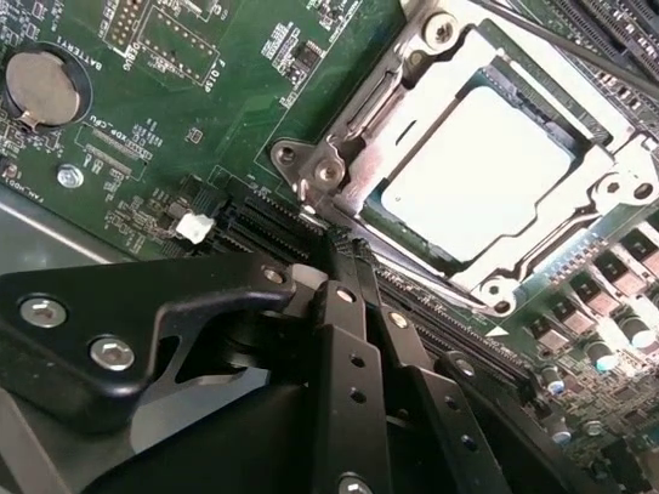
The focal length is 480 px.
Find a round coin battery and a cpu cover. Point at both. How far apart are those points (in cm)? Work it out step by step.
Round coin battery: pixel (41, 89), depth ≈ 13.2 cm
Cpu cover: pixel (405, 68), depth ≈ 12.6 cm
Gap across the image ≈ 9.9 cm
Depth gap = 13.2 − 12.6 = 0.6 cm
Straight-line distance = √(gap across the image² + depth gap²) = √(9.9² + 0.6²) = 9.9 cm
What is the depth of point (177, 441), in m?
0.068
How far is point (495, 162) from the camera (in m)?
0.135
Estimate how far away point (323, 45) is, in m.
0.128
